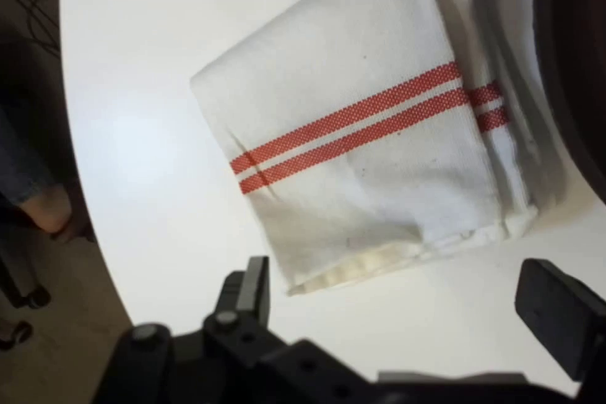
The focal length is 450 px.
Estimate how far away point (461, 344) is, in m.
0.325
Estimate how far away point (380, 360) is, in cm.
34.9
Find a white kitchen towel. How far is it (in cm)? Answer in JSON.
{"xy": [345, 115], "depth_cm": 25.6}
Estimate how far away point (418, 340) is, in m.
0.333
